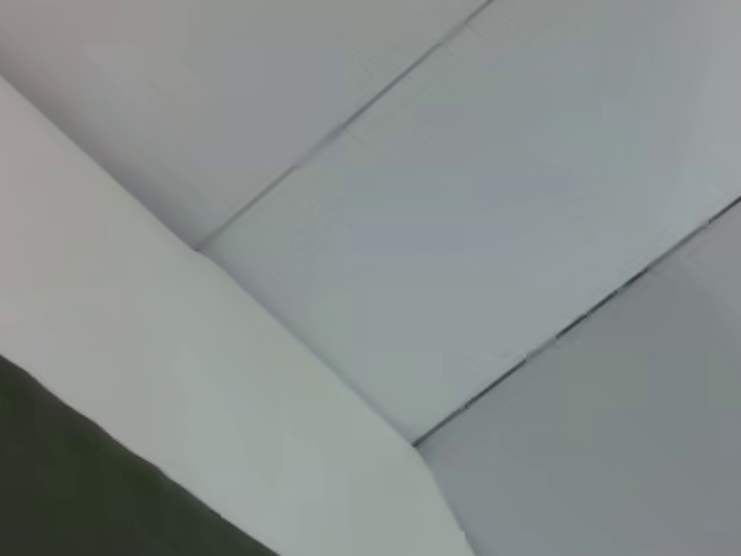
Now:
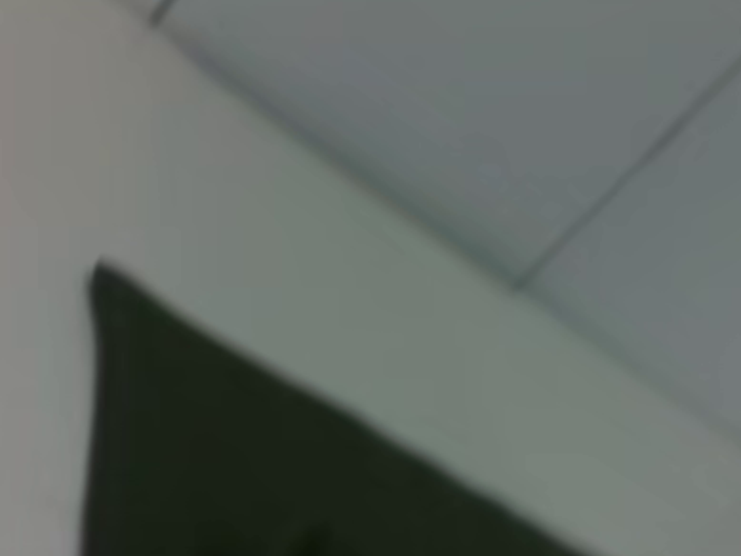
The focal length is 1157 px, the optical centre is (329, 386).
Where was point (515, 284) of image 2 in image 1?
[195, 249]
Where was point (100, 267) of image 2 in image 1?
out of view
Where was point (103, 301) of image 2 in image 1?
out of view
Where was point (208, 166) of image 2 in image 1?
out of view
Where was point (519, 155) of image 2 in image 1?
[210, 127]
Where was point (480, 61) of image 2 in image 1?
[181, 32]
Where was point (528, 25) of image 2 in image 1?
[229, 6]
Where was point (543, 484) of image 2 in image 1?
[198, 446]
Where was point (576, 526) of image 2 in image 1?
[223, 487]
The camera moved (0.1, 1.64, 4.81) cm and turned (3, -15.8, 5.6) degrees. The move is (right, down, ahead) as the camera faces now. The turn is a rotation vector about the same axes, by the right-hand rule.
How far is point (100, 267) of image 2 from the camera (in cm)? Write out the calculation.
In image 1: out of view, so can't triangulate
Estimated depth: about 47.0 cm
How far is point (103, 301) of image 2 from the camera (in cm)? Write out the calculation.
In image 1: out of view, so can't triangulate
Estimated depth: about 45.4 cm
